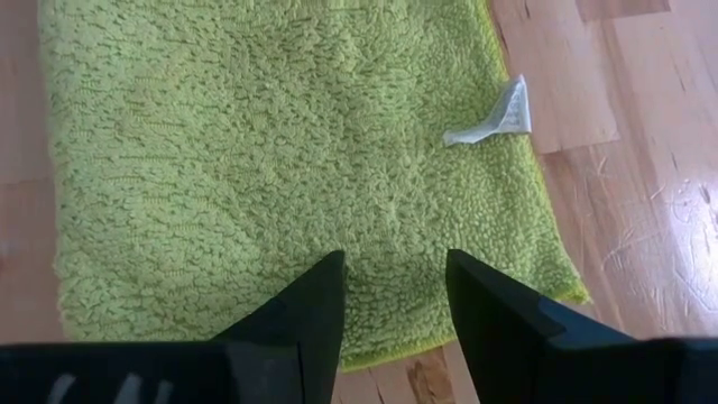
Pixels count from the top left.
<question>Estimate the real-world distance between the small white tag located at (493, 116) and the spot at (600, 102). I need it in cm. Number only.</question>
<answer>4.7</answer>
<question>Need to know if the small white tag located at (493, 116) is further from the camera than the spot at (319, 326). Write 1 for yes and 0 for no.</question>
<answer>1</answer>
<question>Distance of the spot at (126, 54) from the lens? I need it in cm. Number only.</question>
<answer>11.4</answer>
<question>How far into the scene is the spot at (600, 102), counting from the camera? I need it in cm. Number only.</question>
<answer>13.8</answer>
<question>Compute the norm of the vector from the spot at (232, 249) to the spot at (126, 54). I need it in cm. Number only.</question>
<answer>7.1</answer>
